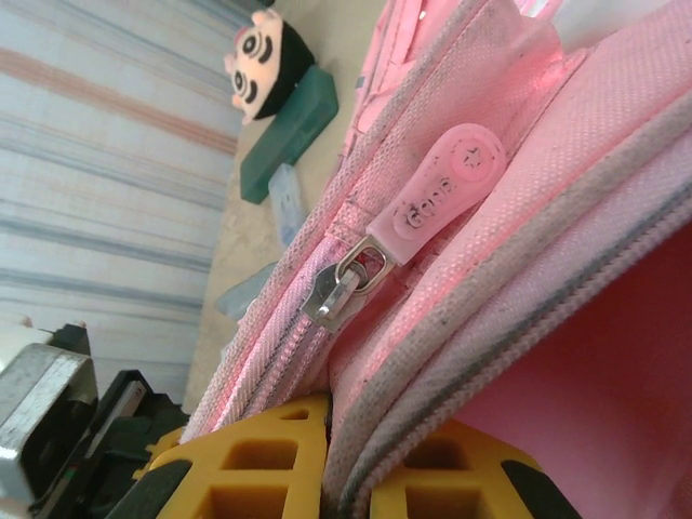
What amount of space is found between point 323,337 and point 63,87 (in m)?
0.754

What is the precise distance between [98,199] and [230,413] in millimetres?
706

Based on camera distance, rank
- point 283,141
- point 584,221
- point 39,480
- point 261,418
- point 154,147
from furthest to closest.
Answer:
point 154,147 > point 283,141 > point 39,480 > point 261,418 > point 584,221

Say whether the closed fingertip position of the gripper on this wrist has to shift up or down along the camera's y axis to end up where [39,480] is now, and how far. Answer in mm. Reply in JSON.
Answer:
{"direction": "down", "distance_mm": 37}

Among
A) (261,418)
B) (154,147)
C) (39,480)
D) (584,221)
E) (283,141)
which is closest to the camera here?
(584,221)

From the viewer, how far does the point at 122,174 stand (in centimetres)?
68.5

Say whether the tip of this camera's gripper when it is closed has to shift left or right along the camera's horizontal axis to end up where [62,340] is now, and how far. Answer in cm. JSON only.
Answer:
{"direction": "left", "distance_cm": 11.1}

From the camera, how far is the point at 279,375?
0.080 m

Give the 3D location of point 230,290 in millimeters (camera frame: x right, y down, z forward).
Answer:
(-165, 45, 594)

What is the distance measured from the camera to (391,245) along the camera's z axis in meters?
0.079

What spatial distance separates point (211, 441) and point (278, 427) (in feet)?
0.037

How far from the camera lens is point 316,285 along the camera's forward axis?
0.259 ft

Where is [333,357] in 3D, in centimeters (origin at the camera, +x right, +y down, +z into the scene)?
(-0.3, 2.0, 8.5)

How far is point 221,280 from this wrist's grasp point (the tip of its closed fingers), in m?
0.600

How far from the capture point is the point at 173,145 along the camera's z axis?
73.0cm

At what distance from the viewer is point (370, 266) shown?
0.080 meters

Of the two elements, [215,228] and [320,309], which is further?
[215,228]

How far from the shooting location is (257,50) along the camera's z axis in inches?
19.50

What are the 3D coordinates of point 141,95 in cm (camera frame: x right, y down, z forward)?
(-34.5, -27.1, 69.8)

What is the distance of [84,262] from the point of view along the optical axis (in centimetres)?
65.6

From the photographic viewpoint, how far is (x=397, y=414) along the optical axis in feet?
0.191

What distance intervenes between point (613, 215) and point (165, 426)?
0.712ft

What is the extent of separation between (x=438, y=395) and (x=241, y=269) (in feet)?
1.868

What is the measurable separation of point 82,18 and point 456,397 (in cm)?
82.7

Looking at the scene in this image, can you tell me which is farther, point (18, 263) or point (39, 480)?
point (18, 263)

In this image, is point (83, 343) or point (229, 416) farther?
point (83, 343)

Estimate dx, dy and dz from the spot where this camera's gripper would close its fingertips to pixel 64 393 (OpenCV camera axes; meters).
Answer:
(-0.096, 0.010, 0.047)
